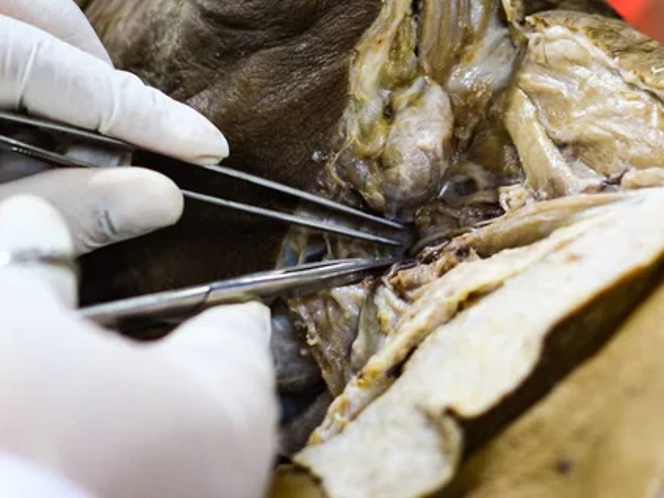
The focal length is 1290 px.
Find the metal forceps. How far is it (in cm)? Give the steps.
Location: (232, 293)
Edge pixels: (85, 318), (392, 262)
Span in pixels = sqrt((392 - 85)^2 + (318 - 262)^2) = 312 px
True span ≈ 8.5 cm
Distance from the camera = focal length * true span / span in pixels = 1290 * 8.5 / 312 = 35.1 cm
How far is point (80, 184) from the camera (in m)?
0.368
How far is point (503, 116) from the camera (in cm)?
41.1
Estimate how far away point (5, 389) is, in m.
0.279
